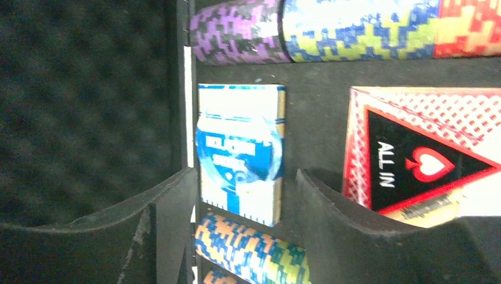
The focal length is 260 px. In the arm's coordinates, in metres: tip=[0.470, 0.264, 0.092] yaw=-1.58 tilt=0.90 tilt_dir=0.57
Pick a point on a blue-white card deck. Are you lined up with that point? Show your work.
Blue-white card deck: pixel (239, 155)
Spot straight below the gripper: (260, 167)
Error right in the picture ~ -0.017 m
Error up in the picture ~ 0.005 m
Picture right, in the arm's axes = (cos(yaw), sin(yaw)) = (cos(-1.58), sin(-1.58)) = (-0.009, -1.000)
Picture up, in the arm's axes = (-sin(yaw), cos(yaw)) = (1.000, -0.009)
Move = error right * picture right + error up * picture up = -0.017 * (-0.009, -1.000) + 0.005 * (1.000, -0.009) = (0.005, 0.017) m
Goal = tip + move = (0.470, 0.264) + (0.005, 0.017) = (0.475, 0.281) m
Length of the move = sqrt(0.005**2 + 0.017**2) = 0.018 m
Lined up (within 0.02 m)? 0.018 < 0.02, so yes
